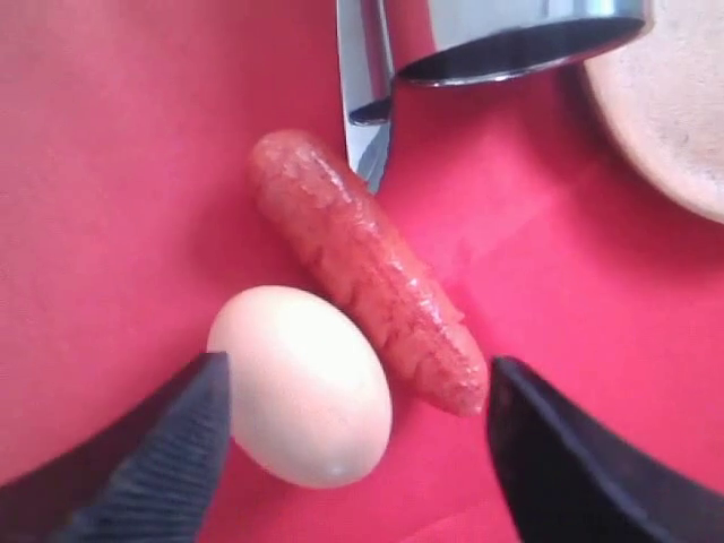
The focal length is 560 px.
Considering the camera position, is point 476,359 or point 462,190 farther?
point 462,190

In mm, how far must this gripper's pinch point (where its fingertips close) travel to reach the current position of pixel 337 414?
18

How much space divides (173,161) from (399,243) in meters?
0.068

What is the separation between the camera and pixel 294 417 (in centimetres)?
13.2

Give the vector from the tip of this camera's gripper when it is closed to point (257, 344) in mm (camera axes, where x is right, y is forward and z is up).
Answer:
(-26, 15, 8)

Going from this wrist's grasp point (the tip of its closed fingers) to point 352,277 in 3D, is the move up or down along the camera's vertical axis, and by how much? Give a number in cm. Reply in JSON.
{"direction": "up", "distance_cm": 2.3}

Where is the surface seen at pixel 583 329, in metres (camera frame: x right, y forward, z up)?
(0.076, 0.191, -0.029)

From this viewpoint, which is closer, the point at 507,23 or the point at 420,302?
the point at 507,23

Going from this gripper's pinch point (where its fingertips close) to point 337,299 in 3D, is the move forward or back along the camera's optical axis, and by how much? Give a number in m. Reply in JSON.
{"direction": "forward", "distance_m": 0.035}

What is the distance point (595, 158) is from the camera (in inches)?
7.43

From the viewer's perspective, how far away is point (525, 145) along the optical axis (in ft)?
0.600

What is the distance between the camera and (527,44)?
156mm

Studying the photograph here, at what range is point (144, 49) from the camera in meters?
0.155

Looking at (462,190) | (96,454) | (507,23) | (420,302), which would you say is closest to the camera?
(96,454)

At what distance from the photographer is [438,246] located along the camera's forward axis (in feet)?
0.583

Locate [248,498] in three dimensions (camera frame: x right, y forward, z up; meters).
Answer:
(-0.034, 0.169, -0.076)

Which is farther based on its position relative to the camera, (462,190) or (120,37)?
(462,190)

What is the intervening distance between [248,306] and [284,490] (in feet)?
0.219

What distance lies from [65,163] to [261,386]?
82 mm

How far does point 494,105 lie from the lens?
0.179 meters

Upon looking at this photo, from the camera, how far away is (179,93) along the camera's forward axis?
0.517ft

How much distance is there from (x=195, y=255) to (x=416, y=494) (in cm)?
10.4

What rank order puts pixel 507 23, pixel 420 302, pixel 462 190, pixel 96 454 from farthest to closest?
1. pixel 462 190
2. pixel 420 302
3. pixel 507 23
4. pixel 96 454

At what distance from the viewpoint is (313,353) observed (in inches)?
5.29

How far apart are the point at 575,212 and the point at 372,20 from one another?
0.299 ft

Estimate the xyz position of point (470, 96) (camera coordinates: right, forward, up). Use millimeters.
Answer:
(35, 177, 47)

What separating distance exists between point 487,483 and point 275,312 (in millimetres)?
101
